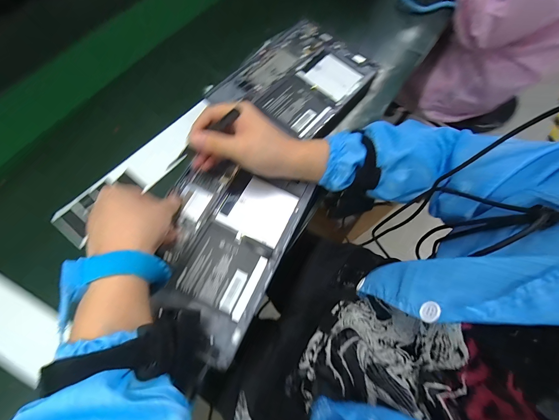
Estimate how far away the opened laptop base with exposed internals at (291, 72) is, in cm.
44.0
